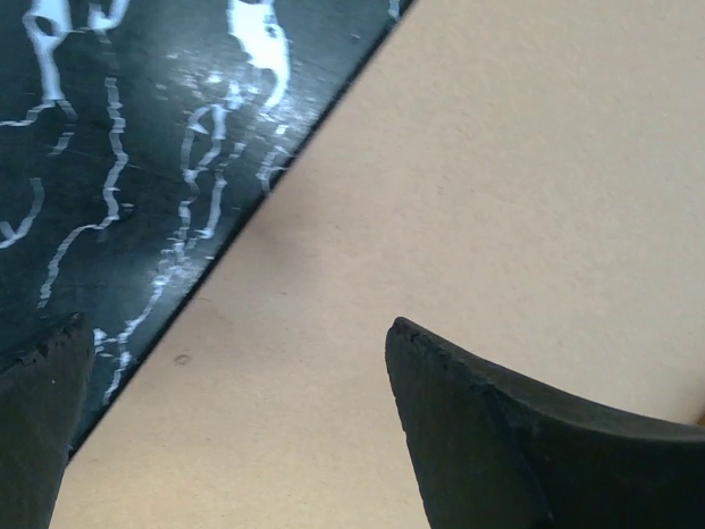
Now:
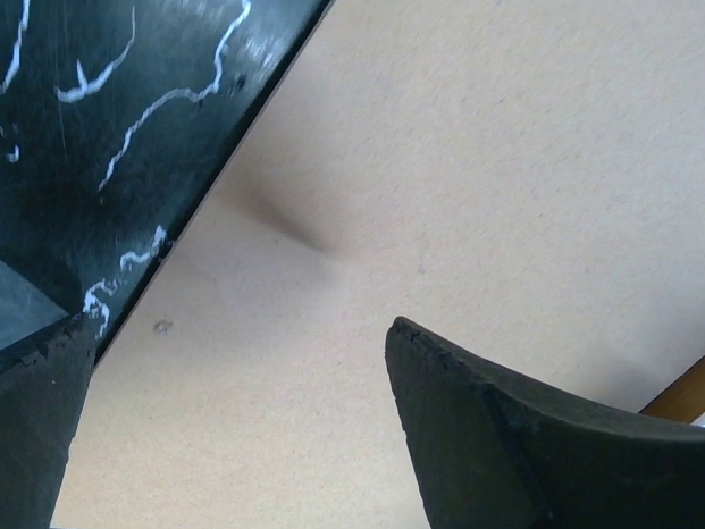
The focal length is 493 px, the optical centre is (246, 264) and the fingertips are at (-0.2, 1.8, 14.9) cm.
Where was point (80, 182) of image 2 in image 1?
[24, 305]
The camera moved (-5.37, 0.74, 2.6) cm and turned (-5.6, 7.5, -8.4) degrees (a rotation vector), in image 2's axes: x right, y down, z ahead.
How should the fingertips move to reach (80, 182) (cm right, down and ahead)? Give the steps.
Match in image 1: (24, 305)
Lens distortion: small
With the camera's turn undone = (24, 305) rotated by (5.6, -7.5, 8.4) degrees = (-59, 218)
Disparity in x = -59 - 80 = -139 px
Pixels from centre = -59 - 246 = -305 px
Depth = (focal length * move right - pixels from centre * move ahead) / disparity = (493 * (-5.37) - (-305) * 2.6) / (-139) = (-2647.41 - (-793)) / (-139) = -1854.41 / (-139) = 13.3 cm
Right of the camera = (x - centre x) * depth / focal length = (80 - 246) * 13.3 / 493 = -4.5 cm
Down from the camera = (y - centre y) * depth / focal length = (182 - 264) * 13.3 / 493 = -2.2 cm
Offset = (right, down, depth) - fingertips = (-4.5, -2.2, 13.3) - (-0.2, 1.8, 14.9) = (-4.3, -4.0, -1.6) cm
Between the fingers? no
